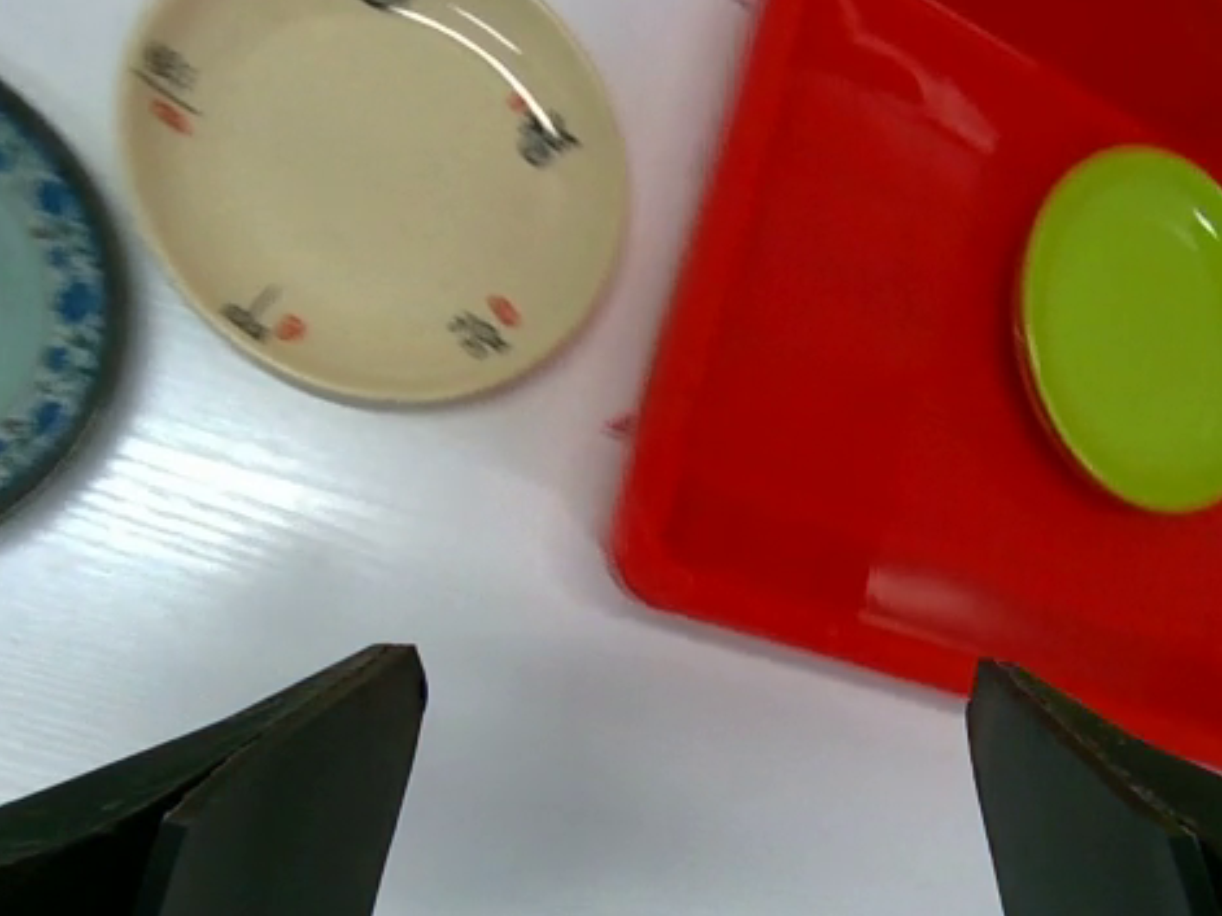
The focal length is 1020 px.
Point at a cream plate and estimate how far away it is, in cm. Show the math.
Position in the image: (374, 149)
Endpoints: (128, 166), (623, 166)
Size in pixels = 623 - 128 = 495 px
Physical size ≈ 14.9 cm
Depth = focal length * physical size / size in pixels = 1020 * 14.9 / 495 = 30.7 cm
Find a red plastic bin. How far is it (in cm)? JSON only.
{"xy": [847, 489], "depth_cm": 39.2}
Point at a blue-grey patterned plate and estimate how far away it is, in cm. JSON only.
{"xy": [11, 268], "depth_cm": 28.3}
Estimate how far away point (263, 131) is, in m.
0.310
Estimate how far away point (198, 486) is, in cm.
30.5
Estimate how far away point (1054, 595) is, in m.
0.431
